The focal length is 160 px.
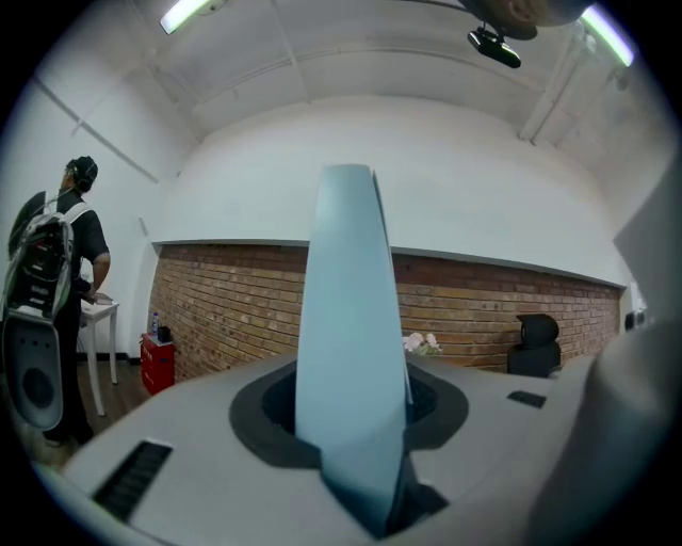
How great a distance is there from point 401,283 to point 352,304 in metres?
0.776

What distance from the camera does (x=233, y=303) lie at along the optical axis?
2.985ft

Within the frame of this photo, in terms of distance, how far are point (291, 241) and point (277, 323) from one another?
46.0cm

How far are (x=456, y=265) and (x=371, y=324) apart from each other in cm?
91.9

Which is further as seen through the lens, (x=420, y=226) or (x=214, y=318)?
(x=214, y=318)

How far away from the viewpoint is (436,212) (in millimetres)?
718

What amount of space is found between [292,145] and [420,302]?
1374 millimetres

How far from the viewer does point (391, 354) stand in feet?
0.201

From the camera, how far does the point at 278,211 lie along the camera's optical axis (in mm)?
853

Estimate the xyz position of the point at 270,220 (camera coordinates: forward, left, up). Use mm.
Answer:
(847, 419, 292)

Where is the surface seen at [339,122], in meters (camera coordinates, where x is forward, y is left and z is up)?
(1.006, 0.033, 1.190)

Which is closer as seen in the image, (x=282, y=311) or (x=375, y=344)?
(x=375, y=344)

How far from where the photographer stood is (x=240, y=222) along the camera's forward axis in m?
0.885

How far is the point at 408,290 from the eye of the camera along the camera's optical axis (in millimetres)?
777

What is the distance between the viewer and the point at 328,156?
911 millimetres

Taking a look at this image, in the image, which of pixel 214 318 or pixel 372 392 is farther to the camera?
pixel 214 318

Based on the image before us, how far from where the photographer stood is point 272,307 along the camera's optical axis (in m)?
0.864
